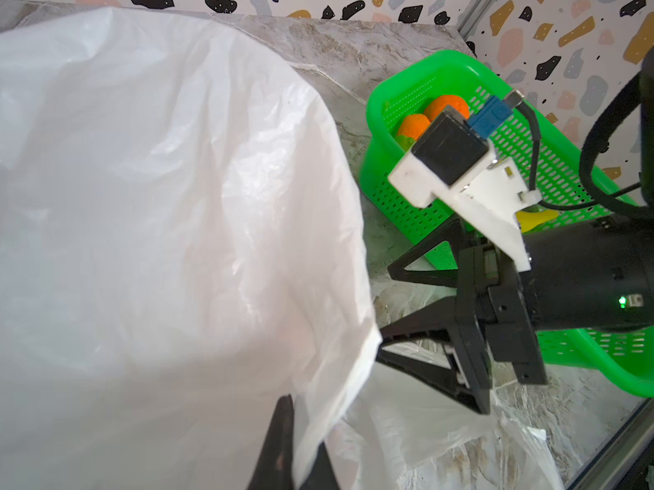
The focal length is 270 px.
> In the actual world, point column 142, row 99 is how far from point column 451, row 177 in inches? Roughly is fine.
7 in
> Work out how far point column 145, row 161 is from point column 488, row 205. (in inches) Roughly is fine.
7 in
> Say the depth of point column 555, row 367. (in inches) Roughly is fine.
15 in
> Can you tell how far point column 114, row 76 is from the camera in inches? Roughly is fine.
5 in
